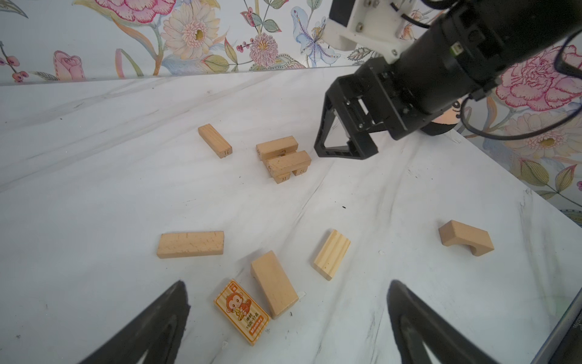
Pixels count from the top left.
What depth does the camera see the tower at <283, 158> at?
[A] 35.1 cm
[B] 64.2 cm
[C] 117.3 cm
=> [A]
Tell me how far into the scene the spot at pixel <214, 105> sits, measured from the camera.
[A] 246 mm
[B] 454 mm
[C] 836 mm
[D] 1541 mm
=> [B]
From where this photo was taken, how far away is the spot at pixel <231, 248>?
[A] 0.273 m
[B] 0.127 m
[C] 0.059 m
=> [A]
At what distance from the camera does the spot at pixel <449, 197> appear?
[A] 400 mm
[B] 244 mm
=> [A]
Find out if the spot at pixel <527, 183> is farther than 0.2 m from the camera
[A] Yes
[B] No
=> [A]
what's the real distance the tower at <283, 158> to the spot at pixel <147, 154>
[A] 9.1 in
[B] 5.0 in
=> [A]
